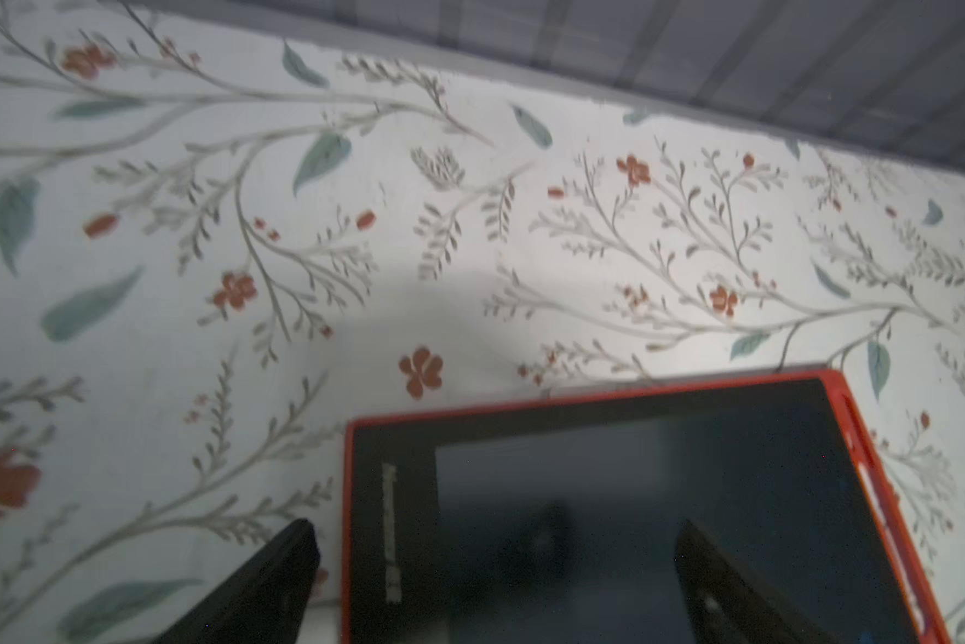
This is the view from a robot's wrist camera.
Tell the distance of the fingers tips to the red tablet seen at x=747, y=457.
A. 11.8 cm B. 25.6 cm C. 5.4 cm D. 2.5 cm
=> A. 11.8 cm
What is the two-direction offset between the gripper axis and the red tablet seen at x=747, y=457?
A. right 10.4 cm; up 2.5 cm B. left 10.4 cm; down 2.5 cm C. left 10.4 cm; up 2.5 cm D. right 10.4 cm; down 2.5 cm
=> D. right 10.4 cm; down 2.5 cm
